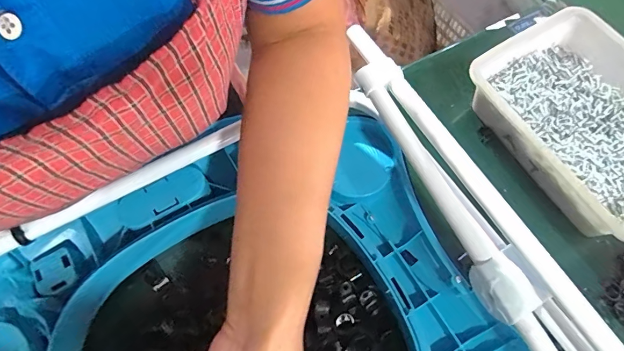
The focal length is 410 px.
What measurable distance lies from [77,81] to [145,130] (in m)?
0.043

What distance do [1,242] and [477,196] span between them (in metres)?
0.389

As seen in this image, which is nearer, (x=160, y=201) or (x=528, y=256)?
(x=528, y=256)

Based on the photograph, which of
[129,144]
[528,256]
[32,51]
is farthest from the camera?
[528,256]

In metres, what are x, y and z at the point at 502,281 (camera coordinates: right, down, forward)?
(0.137, 0.077, 0.283)

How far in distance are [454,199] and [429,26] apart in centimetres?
101.4

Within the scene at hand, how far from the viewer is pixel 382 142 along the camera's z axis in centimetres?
39.9

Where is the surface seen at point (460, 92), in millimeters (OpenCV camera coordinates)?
(185, -103, 495)

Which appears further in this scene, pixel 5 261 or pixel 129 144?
pixel 5 261

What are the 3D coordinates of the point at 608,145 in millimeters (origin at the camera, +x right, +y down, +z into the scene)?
(334, -33, 433)

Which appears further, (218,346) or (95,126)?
(218,346)

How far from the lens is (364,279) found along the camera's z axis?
38.5cm

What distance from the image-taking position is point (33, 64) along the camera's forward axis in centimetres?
17.8

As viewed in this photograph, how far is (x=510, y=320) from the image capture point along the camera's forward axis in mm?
283

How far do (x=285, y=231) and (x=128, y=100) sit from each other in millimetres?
109

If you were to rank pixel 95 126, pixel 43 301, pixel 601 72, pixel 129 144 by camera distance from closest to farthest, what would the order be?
1. pixel 95 126
2. pixel 129 144
3. pixel 43 301
4. pixel 601 72

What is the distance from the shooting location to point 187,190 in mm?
396

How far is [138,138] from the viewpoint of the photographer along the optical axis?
232mm

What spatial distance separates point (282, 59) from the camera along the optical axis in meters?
0.287

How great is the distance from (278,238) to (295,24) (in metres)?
0.146

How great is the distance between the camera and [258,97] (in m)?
0.292

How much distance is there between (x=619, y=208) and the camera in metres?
0.401

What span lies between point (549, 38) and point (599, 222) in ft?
0.767
